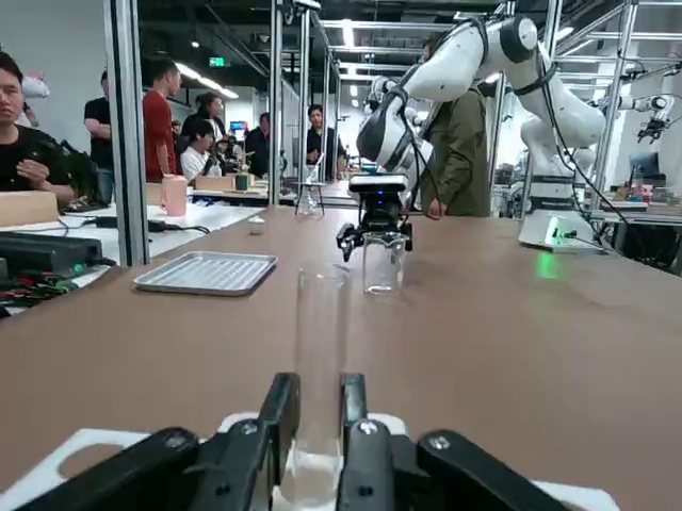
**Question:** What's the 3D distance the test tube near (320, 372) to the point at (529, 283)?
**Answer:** Measured point to point, the test tube near (320, 372) and the point at (529, 283) are 0.761 m apart.

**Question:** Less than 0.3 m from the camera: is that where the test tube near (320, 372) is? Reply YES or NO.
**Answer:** YES

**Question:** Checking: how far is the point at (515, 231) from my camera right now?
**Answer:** The point at (515, 231) is at a depth of 1.507 m.

